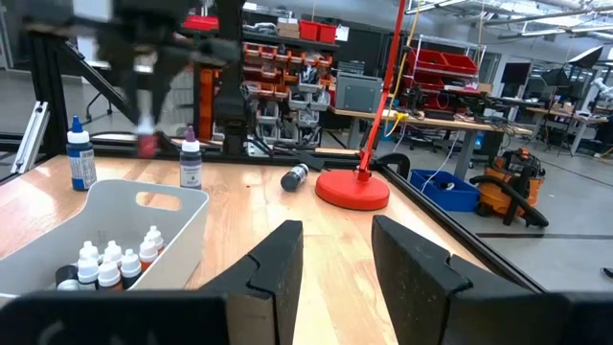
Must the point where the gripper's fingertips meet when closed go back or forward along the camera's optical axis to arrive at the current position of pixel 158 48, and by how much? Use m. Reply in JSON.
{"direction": "forward", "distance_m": 0.188}

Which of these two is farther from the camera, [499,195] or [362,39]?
[362,39]

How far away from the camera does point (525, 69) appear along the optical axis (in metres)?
4.010

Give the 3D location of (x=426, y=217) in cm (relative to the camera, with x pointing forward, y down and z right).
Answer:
(56.1, 7.6, 21.7)

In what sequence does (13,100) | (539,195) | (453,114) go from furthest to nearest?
(13,100) → (539,195) → (453,114)

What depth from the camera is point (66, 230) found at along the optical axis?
30.6 centimetres

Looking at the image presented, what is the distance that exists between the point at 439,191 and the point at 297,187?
236.5 cm

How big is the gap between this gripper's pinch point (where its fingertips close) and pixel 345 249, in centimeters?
33.6

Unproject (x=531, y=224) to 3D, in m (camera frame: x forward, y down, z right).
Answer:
(2.671, 0.431, 1.954)

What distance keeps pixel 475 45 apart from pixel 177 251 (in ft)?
19.907

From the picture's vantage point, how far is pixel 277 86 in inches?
91.69

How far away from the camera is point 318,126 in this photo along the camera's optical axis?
2409 millimetres

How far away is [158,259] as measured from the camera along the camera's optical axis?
242 millimetres

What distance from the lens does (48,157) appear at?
2.021 feet

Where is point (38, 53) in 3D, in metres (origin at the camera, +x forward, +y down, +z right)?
(0.569, -0.228, -0.501)

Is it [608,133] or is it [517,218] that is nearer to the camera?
[517,218]

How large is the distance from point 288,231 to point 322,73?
2.360 meters

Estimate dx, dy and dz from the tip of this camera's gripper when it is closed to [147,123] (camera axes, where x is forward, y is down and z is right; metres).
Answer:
(0.203, -0.072, -0.173)

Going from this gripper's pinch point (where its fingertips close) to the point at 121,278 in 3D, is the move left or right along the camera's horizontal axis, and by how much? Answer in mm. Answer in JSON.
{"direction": "left", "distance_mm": 188}

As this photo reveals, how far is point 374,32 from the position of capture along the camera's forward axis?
15.861ft

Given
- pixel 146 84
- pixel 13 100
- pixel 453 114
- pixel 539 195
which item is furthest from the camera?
pixel 13 100

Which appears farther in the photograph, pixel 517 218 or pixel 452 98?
pixel 452 98

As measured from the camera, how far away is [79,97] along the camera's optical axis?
4128 millimetres

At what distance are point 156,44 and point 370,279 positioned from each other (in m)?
0.347

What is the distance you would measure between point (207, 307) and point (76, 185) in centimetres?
58.5

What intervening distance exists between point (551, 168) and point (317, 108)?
14.827 ft

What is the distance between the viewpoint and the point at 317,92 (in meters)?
2.317
